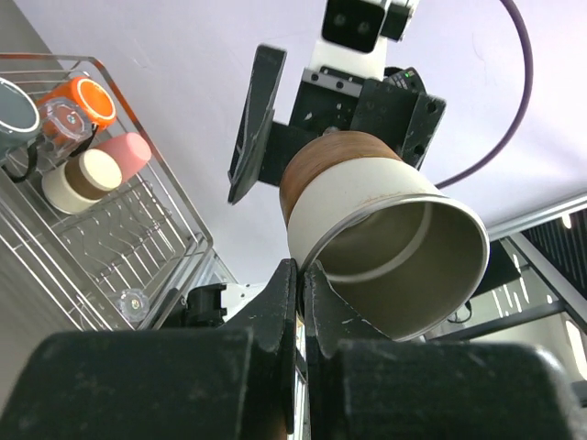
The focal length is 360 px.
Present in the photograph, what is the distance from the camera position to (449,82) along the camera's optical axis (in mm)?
719

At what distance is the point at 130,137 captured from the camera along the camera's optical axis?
581mm

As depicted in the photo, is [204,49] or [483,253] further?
[204,49]

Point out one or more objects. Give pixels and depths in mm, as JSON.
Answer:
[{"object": "orange cup", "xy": [87, 99], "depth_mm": 557}, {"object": "rack", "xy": [183, 240], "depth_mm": 841}]

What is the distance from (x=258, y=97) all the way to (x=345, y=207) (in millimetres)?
154

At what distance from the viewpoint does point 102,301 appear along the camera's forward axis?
45.5cm

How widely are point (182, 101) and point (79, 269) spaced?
41.3 centimetres

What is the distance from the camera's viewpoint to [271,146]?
0.936 ft

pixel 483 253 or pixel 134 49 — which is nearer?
pixel 483 253

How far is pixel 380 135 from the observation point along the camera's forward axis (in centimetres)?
27.3

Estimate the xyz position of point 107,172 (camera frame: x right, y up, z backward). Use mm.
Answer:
(-284, 71, -530)

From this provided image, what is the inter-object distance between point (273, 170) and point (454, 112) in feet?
1.971

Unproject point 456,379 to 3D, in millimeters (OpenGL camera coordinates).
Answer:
(14, -14, -31)

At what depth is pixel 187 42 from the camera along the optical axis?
28.19 inches

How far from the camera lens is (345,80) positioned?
273 millimetres

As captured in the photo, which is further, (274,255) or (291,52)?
(274,255)

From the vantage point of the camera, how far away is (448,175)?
2.659 ft

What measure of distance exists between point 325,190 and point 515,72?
0.751 meters
